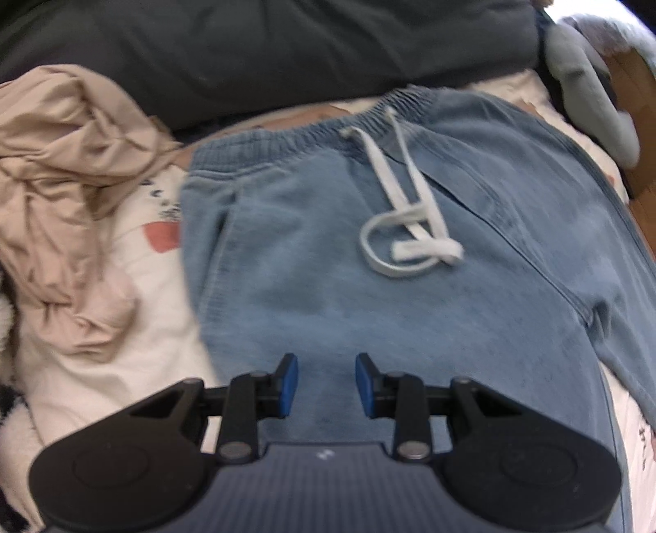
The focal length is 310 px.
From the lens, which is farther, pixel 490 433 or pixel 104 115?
pixel 104 115

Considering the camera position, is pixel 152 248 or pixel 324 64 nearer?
pixel 152 248

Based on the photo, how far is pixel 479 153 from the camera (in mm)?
262

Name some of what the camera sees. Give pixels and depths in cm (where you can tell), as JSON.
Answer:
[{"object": "cream printed bedsheet", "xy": [123, 361], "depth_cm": 16.4}, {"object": "white drawstring", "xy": [406, 230], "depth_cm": 22.1}, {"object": "crumpled beige garment", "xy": [70, 197]}, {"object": "dark grey cover", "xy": [287, 53], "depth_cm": 24.1}]

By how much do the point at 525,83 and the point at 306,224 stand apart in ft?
1.47

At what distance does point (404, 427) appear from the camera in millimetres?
71

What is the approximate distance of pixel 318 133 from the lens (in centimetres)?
24.0

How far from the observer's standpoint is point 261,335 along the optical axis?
0.17 m

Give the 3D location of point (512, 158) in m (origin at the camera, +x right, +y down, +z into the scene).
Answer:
(0.212, -0.152, 0.273)

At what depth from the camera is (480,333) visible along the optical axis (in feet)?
0.63

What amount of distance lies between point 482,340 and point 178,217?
25.7 centimetres

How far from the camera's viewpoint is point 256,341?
0.545 ft

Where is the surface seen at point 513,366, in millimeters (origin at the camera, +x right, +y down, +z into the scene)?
(134, 54, 183)

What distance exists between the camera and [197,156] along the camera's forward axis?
0.22 m

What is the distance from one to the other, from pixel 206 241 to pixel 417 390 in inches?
6.27

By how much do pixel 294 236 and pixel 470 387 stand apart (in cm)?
14.6

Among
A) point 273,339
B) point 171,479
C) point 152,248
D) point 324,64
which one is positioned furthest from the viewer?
point 324,64

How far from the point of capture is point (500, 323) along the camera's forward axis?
7.72 inches
